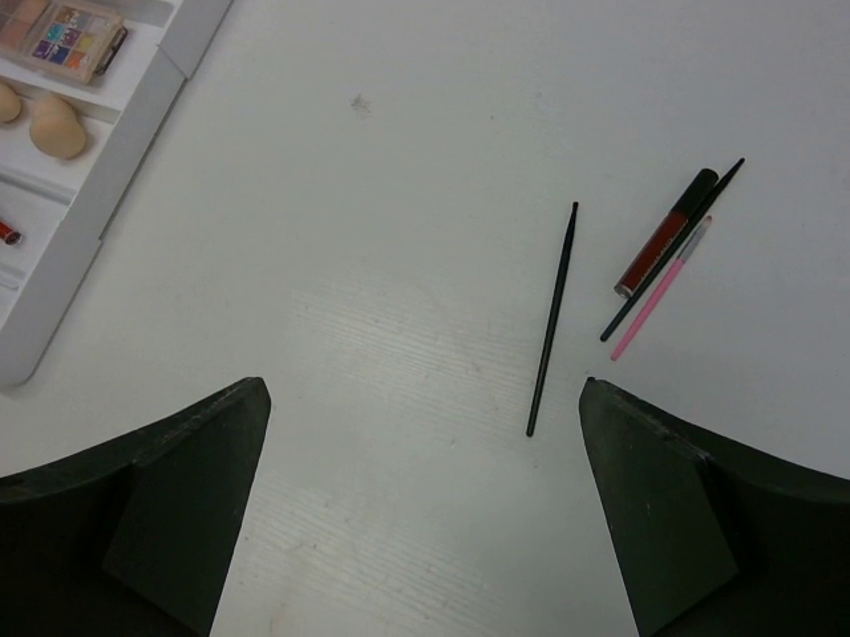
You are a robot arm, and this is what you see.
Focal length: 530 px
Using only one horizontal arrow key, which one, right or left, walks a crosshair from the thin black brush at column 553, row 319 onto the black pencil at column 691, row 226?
Right

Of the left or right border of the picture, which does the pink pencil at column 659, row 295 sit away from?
Left

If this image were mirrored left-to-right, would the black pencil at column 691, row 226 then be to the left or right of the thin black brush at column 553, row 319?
Left

